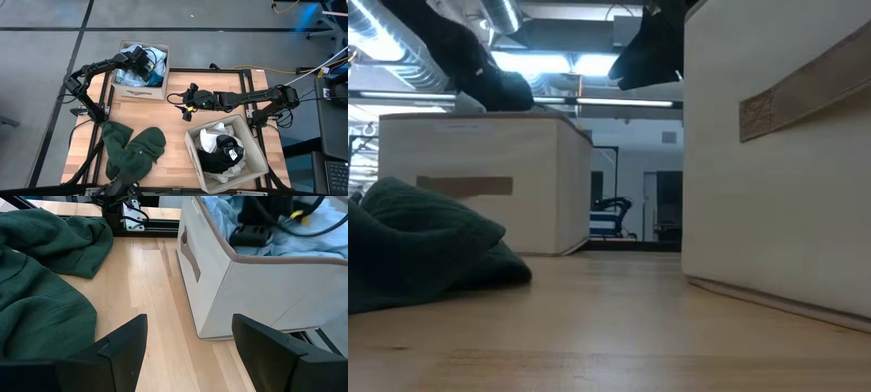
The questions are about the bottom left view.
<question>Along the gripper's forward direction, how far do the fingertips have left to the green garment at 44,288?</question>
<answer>~0.204 metres</answer>
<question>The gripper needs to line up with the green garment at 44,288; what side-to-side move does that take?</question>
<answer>left by 0.246 metres</answer>
